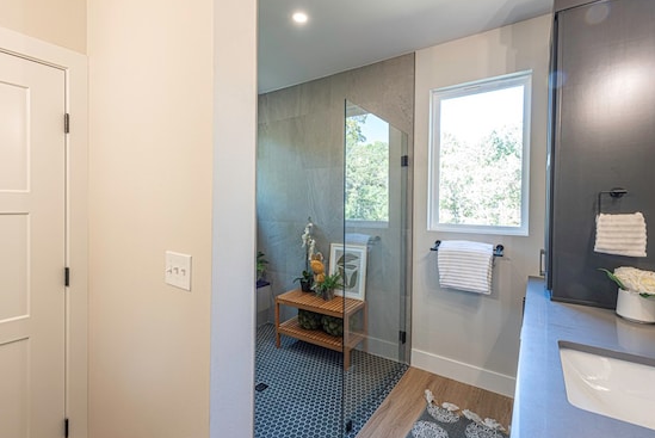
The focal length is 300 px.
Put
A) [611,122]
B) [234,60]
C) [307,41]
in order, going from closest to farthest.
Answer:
[234,60] → [611,122] → [307,41]

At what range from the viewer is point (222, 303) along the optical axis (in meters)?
1.01

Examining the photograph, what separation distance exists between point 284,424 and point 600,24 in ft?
9.24

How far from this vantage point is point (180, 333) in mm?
1084

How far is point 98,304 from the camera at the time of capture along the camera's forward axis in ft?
4.96

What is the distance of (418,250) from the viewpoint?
2.42 metres

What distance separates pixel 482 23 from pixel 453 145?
83 centimetres

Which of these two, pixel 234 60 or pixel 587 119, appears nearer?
pixel 234 60

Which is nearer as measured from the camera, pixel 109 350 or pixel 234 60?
pixel 234 60

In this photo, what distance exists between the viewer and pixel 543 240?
6.23ft

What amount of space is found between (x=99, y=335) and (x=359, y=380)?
160cm

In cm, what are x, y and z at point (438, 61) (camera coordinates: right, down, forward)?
(88, -124, 223)

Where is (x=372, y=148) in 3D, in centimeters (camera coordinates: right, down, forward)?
(35, -54, 221)

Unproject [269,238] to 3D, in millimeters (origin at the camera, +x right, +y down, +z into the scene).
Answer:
(-630, 202, 3345)

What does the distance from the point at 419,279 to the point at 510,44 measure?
1.85m

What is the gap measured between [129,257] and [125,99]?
66 cm

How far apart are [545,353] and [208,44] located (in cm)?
151

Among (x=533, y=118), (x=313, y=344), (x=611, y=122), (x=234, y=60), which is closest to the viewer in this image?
(x=234, y=60)

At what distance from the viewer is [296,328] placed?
108 inches

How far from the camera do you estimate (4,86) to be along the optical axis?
1302 mm

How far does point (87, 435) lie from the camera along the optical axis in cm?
162

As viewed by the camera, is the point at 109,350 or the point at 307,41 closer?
the point at 109,350

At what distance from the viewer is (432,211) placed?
236 cm
